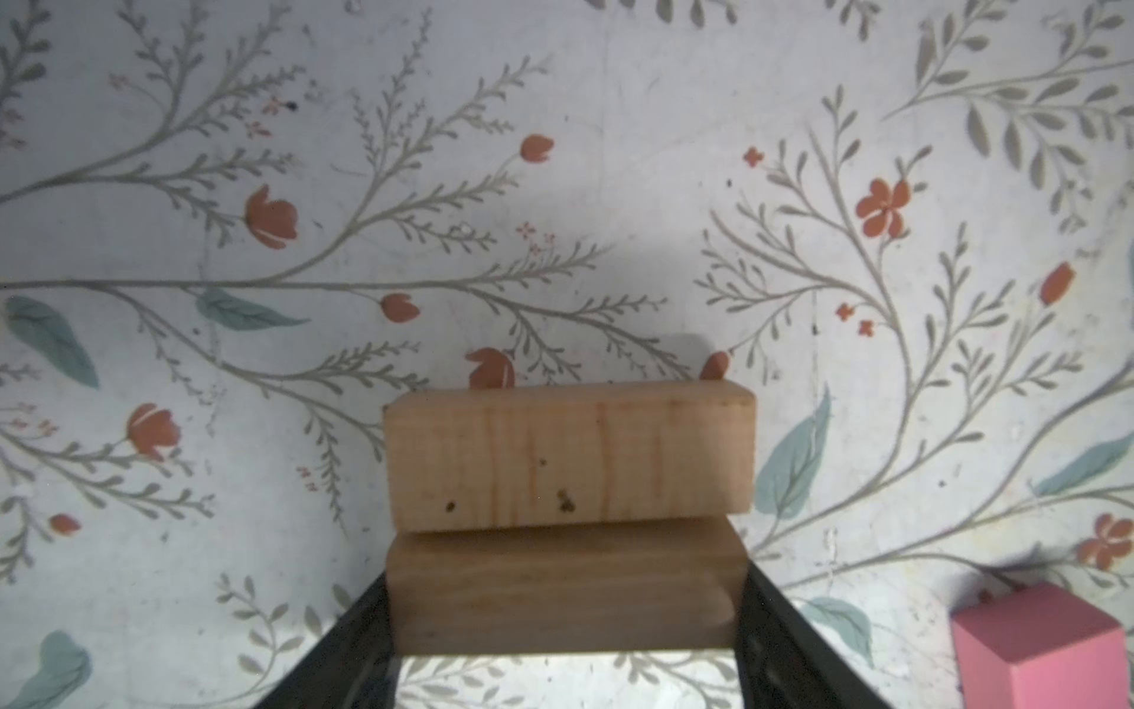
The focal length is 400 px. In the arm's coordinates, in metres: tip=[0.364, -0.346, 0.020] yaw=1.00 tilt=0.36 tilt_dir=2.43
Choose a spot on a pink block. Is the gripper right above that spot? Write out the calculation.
Pink block: pixel (1017, 633)
Where the gripper would land: (564, 585)
Error right in the image ~ 0.111 m
Error up in the image ~ -0.014 m
Image right, in the arm's axes = (cos(yaw), sin(yaw)) = (cos(1.00), sin(1.00)) = (0.540, 0.841)
Image up, in the arm's axes = (-sin(yaw), cos(yaw)) = (-0.841, 0.540)
Move = error right * image right + error up * image up = 0.111 * (0.540, 0.841) + (-0.014) * (-0.841, 0.540) = (0.072, 0.086) m
New position = tip + move = (0.364, -0.346) + (0.072, 0.086) = (0.436, -0.260) m
Length of the move = sqrt(0.072**2 + 0.086**2) = 0.112 m
Lined up (within 0.02 m)? 0.112 >= 0.02, so no
